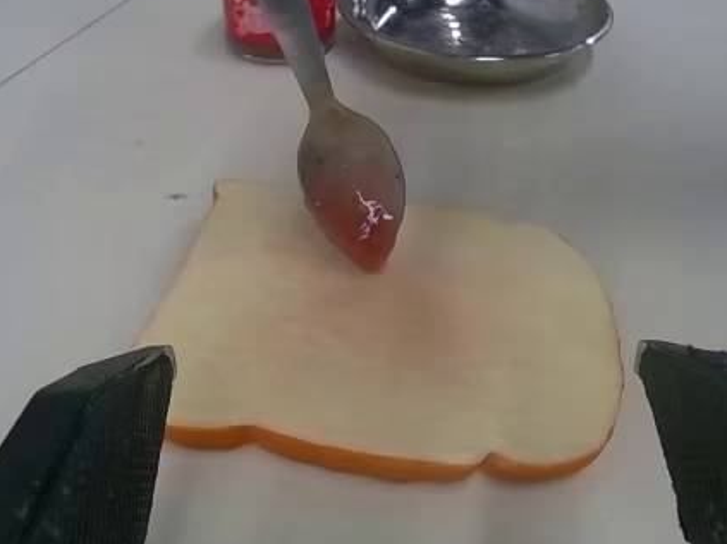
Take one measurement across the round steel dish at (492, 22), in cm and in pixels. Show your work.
True size ≈ 13.2 cm
Edges: (340, 4), (602, 35)
Apparent size = √((602 - 340)² + (35 - 4)²) = 264 px
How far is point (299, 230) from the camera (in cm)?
22.8
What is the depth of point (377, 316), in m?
0.201
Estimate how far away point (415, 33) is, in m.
0.366
